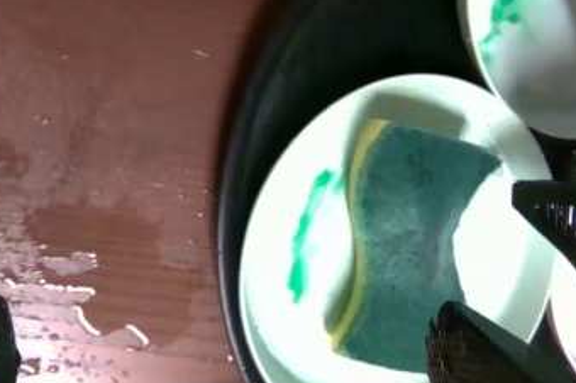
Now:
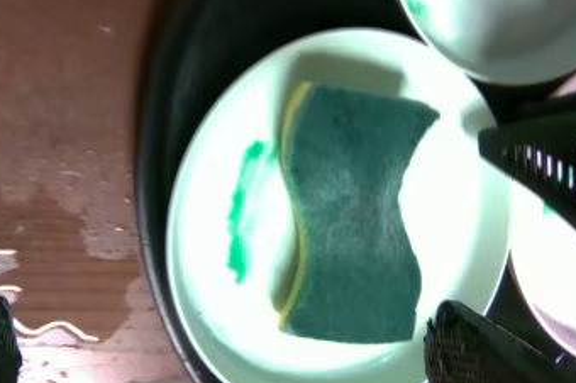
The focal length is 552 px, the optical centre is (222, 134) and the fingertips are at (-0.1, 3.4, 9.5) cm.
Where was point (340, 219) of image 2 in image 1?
[402, 252]
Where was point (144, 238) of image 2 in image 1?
[220, 250]
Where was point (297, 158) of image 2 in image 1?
[368, 190]
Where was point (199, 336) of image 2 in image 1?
[257, 348]
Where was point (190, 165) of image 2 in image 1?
[268, 187]
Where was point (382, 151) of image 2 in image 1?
[447, 192]
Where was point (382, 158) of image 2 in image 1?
[446, 198]
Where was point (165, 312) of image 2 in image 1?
[230, 321]
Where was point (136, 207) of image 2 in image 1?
[213, 221]
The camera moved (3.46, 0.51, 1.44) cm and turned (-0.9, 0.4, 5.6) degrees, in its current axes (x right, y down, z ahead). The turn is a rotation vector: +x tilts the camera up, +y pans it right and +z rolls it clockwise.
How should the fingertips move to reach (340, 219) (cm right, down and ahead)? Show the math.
Match in image 1: (402, 252)
Lens distortion: small
With the camera's turn undone = (402, 252) rotated by (0.9, -0.4, -5.6) degrees = (407, 225)
Shift in x = 407 - 340 = 67 px
Pixels from centre = 407 - 222 = 185 px
Depth = (focal length × move right - pixels from centre × move ahead) / shift = (552 × 3.46 - 185 × 1.44) / 67 = (1909.92 - 266.4) / 67 = 1643.52 / 67 = 24.5 cm
Right of the camera = (x - centre x) × depth / focal length = (340 - 222) × 24.5 / 552 = 5.2 cm
Down from the camera = (y - centre y) × depth / focal length = (219 - 134) × 24.5 / 552 = 3.8 cm
Offset = (right, down, depth) - fingertips = (5.2, 3.8, 24.5) - (-0.1, 3.4, 9.5) = (5.3, 0.4, 15.0) cm
Is that point where the fingertips would close? no
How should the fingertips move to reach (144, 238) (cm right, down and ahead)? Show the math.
Match in image 1: (220, 250)
Lens distortion: small
With the camera's turn undone = (220, 250) rotated by (0.9, -0.4, -5.6) degrees = (227, 241)
Shift in x = 227 - 144 = 83 px
Pixels from centre = 227 - 222 = 5 px
Depth = (focal length × move right - pixels from centre × move ahead) / shift = (552 × 3.46 - 5 × 1.44) / 83 = (1909.92 - 7.2) / 83 = 1902.72 / 83 = 22.9 cm
Right of the camera = (x - centre x) × depth / focal length = (144 - 222) × 22.9 / 552 = -3.2 cm
Down from the camera = (y - centre y) × depth / focal length = (238 - 134) × 22.9 / 552 = 4.3 cm
Offset = (right, down, depth) - fingertips = (-3.2, 4.3, 22.9) - (-0.1, 3.4, 9.5) = (-3.1, 0.9, 13.4) cm
Is that point where the fingertips would close? no
